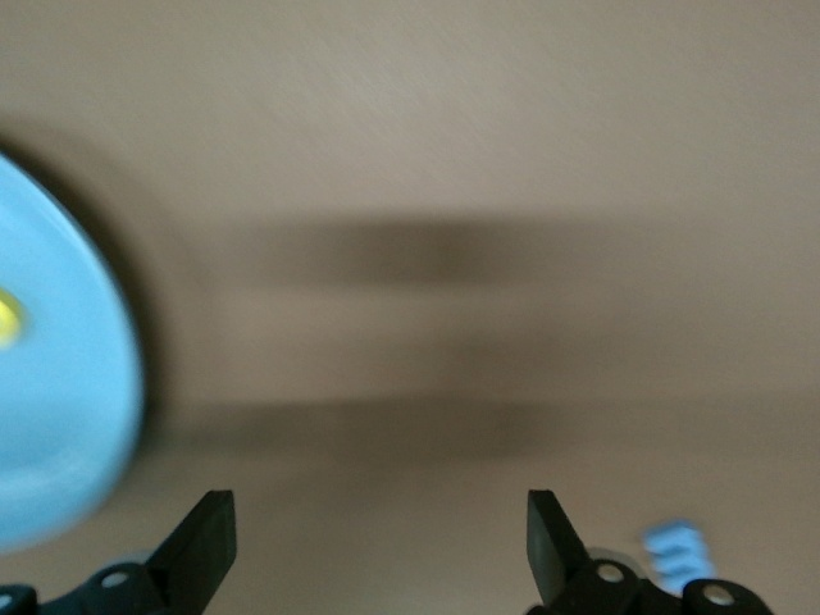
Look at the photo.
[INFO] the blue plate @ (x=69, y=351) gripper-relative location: left by 144 mm, up by 40 mm, forward by 59 mm
